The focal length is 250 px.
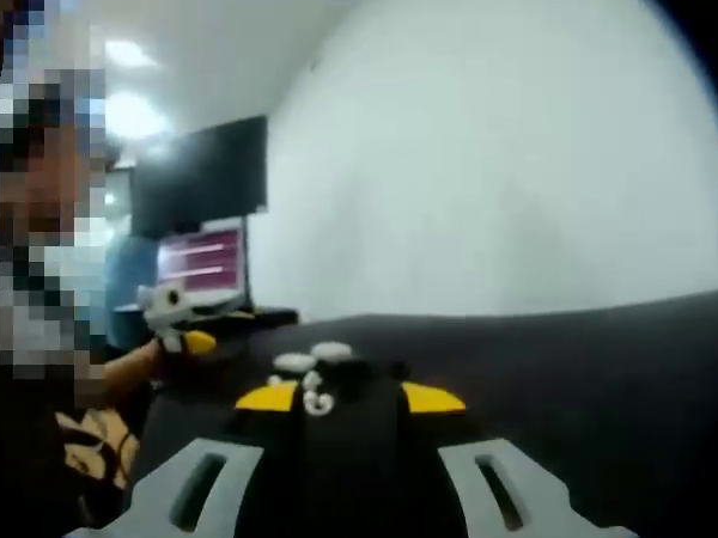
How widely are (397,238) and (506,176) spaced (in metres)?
0.407

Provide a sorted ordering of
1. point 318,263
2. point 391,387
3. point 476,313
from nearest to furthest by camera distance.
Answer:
point 391,387
point 476,313
point 318,263

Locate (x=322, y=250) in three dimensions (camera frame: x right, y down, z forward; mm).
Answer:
(-172, -88, 1185)

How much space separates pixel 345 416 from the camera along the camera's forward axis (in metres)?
0.189

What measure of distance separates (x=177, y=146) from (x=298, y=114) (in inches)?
36.11

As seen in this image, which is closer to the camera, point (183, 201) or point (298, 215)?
point (183, 201)

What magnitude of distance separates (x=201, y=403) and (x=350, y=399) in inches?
6.34

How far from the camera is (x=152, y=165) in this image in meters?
0.680

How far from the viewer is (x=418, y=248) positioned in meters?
0.752

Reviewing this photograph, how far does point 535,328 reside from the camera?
35.7 cm

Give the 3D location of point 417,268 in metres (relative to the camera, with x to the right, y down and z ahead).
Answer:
(0.178, -0.002, 0.764)

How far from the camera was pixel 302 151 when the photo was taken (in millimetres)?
1320

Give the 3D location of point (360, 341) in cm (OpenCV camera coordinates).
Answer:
(0.4, 14.6, 49.6)

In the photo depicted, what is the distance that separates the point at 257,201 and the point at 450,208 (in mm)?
569

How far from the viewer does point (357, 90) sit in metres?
0.916

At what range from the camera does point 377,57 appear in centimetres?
78.3

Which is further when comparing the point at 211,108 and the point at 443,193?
the point at 211,108

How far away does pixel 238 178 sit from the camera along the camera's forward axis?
71.2 centimetres

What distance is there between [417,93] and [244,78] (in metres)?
1.516

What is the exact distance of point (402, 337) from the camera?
1.571ft

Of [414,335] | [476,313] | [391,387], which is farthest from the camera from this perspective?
[476,313]

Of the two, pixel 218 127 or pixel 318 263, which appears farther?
pixel 318 263

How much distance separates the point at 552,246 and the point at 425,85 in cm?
61.9
